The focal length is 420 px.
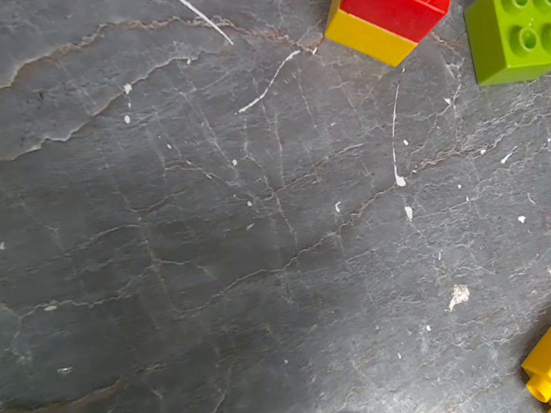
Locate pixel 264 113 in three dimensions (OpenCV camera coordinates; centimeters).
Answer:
(-0.3, -3.1, 15.7)

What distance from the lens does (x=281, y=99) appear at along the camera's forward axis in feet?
0.520

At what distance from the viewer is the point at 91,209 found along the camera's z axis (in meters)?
0.143

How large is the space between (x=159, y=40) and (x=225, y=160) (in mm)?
44

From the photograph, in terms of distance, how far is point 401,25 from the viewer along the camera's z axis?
14.3cm

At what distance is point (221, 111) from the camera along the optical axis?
0.505ft

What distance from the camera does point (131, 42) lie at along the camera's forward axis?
0.498 ft

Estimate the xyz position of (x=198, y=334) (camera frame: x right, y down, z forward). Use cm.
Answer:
(-2.5, 4.1, 14.4)

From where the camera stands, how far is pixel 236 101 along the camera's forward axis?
15.6 cm

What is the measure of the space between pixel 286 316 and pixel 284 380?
0.021 meters

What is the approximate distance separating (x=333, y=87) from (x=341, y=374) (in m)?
0.102

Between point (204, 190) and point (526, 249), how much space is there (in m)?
0.137

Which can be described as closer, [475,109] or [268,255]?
[268,255]

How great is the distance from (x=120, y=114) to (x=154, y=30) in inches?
1.19

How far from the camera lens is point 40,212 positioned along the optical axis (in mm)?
141

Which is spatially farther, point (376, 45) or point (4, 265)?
point (376, 45)

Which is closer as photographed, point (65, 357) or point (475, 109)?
point (65, 357)

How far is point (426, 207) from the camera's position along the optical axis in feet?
0.538

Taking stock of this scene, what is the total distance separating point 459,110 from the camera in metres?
0.172

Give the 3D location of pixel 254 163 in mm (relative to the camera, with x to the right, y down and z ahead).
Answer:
(-7, -14, 154)

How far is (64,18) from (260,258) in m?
0.096
